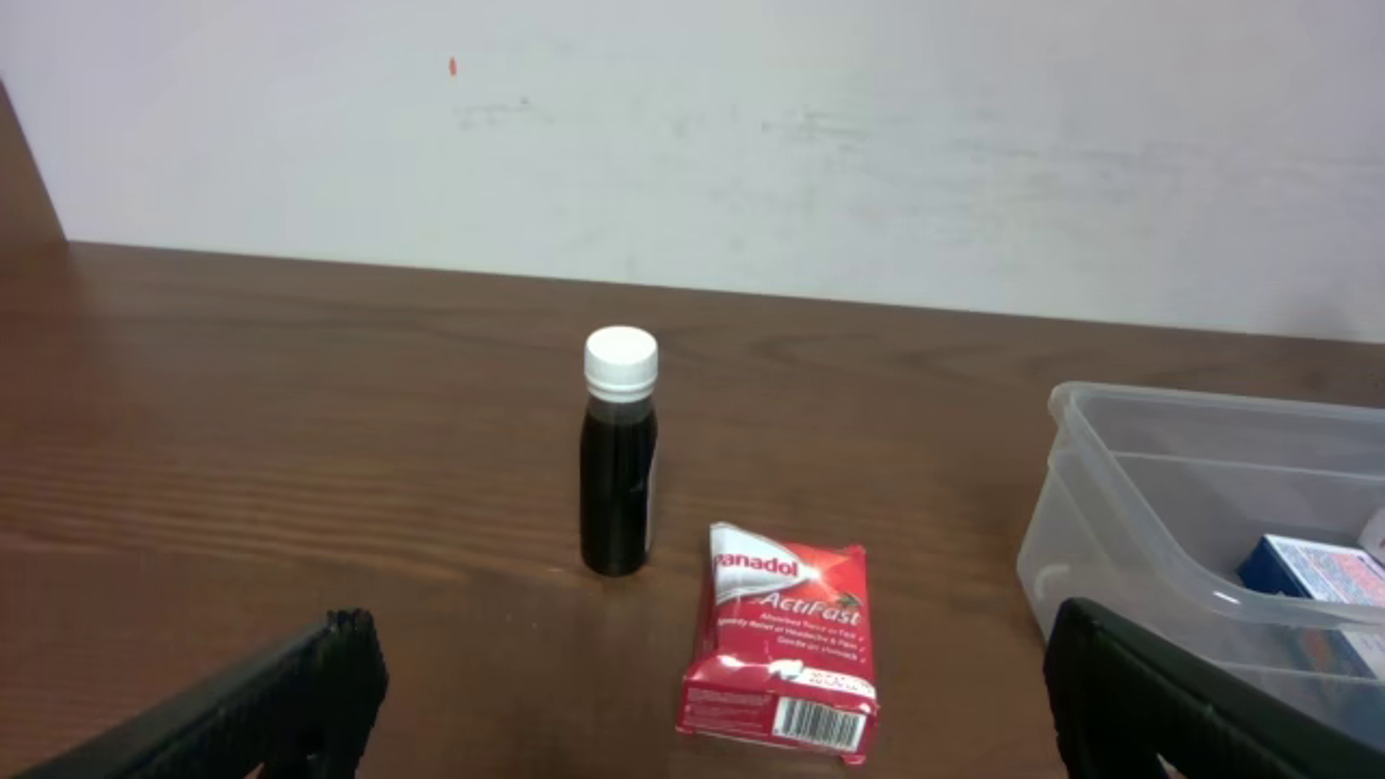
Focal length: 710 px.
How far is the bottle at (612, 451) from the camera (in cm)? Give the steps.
Actual size ≈ 3.1 cm
Edges: (581, 451), (654, 451)
Size in pixels = 654 - 581 = 73 px
Distance = focal length * actual size / size in pixels = 710 * 3.1 / 73 = 30.2 cm
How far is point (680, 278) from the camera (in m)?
0.595
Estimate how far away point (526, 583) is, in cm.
31.8
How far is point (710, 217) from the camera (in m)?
0.567
